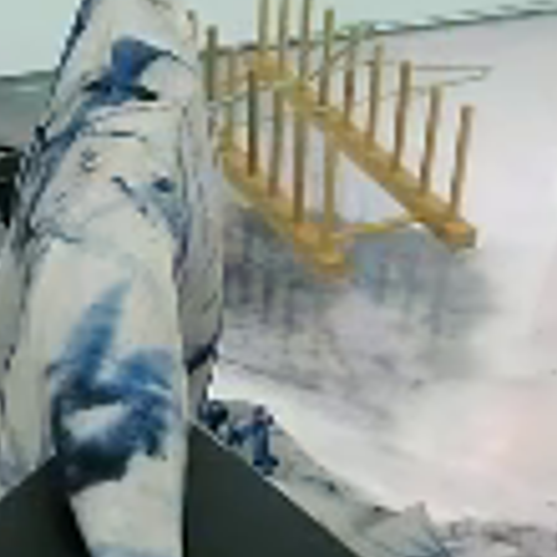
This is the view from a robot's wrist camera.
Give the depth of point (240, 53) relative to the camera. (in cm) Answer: 111.8 cm
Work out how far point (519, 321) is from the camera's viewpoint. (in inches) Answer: 31.1 in
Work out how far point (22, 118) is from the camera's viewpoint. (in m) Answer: 1.022 m
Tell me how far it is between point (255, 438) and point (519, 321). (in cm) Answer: 27.6 cm
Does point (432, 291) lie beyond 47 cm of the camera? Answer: yes
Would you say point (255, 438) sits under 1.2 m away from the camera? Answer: yes
